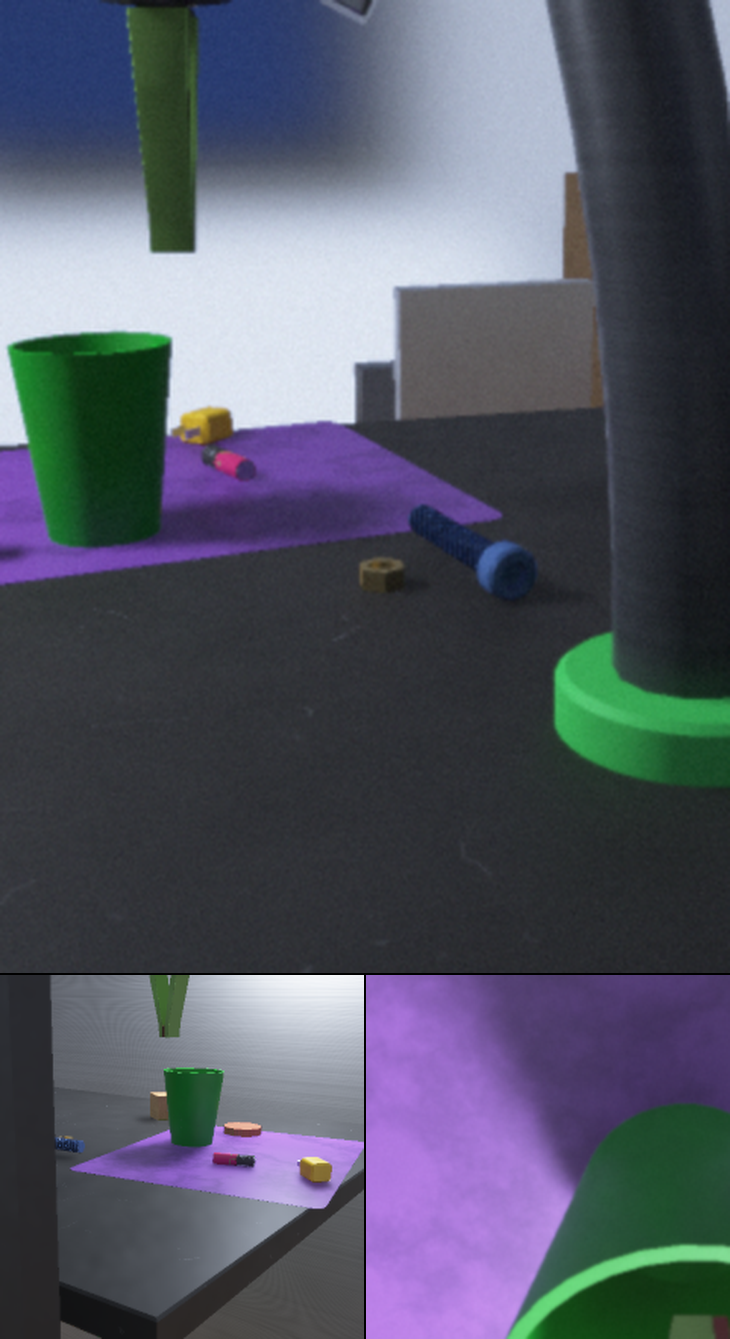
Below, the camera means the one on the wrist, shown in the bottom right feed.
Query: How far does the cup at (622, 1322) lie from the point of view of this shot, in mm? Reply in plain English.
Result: The distance between the lens and the cup at (622, 1322) is 275 mm.
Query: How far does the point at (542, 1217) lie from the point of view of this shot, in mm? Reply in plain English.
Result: The distance between the lens and the point at (542, 1217) is 296 mm.
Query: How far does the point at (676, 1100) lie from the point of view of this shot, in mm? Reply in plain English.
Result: The distance between the lens and the point at (676, 1100) is 276 mm.
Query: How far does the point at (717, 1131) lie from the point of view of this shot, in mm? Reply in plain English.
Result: The distance between the lens and the point at (717, 1131) is 252 mm.
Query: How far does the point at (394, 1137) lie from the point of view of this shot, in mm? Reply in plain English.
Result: The distance between the lens and the point at (394, 1137) is 290 mm.
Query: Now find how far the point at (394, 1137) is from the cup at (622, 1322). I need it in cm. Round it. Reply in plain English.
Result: The point at (394, 1137) lies at a distance from the cup at (622, 1322) of about 8 cm.
